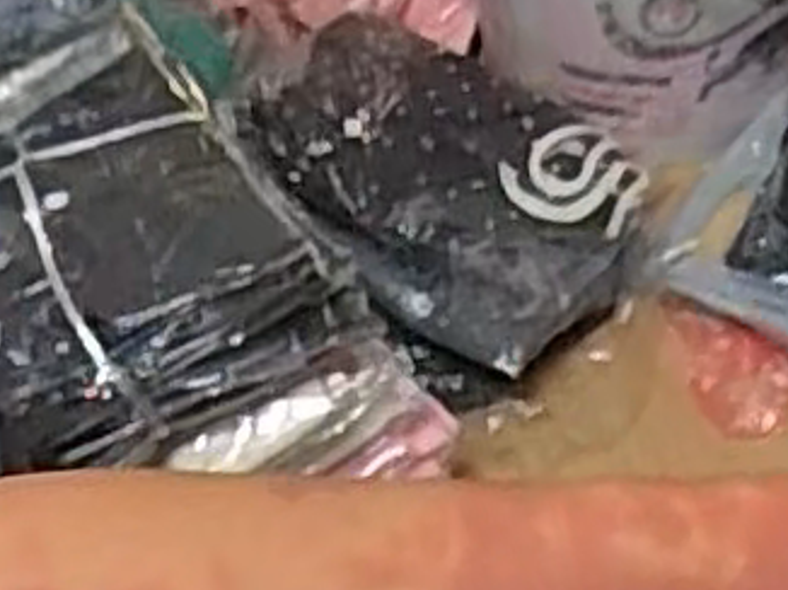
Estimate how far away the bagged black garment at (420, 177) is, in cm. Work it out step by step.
Edges: (253, 94), (620, 297)
Actual span ~ 28.5 cm
Apparent span = sqrt((620 - 253)**2 + (297 - 94)**2) = 419 px
Focal length ~ 1610 px
Distance = focal length * actual span / apparent span = 1610 * 28.5 / 419 = 109.5 cm
